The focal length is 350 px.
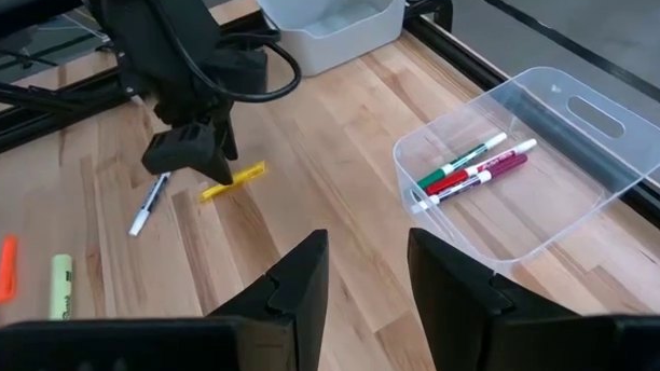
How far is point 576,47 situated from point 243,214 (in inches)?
80.65

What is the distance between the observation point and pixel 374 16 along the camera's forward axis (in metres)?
0.48

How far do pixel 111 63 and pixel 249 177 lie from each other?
39.9 cm

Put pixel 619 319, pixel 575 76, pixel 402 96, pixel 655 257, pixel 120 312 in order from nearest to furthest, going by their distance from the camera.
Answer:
pixel 619 319, pixel 655 257, pixel 120 312, pixel 402 96, pixel 575 76

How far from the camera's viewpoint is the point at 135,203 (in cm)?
42.6

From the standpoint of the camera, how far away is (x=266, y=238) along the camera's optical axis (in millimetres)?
370

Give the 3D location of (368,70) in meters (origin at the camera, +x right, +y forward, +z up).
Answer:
(0.056, 0.501, 0.166)

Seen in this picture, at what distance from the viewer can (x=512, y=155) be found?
0.36 metres

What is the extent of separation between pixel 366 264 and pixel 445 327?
265mm

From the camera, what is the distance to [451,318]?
0.07 m

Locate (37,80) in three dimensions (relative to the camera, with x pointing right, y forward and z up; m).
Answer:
(-0.510, 0.615, 0.183)

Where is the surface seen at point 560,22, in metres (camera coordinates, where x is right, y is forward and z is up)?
(1.272, 1.868, 0.904)

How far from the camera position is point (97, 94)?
0.53m

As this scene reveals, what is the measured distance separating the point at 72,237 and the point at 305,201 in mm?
276

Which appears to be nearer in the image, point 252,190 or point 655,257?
point 655,257

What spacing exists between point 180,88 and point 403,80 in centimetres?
29.7

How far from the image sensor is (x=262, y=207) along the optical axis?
0.39 meters

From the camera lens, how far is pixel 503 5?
2031mm

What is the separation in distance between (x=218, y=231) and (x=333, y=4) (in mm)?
424

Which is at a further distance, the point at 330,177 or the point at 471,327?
the point at 330,177

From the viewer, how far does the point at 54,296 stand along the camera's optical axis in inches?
13.86

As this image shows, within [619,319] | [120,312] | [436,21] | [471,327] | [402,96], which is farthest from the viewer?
[436,21]
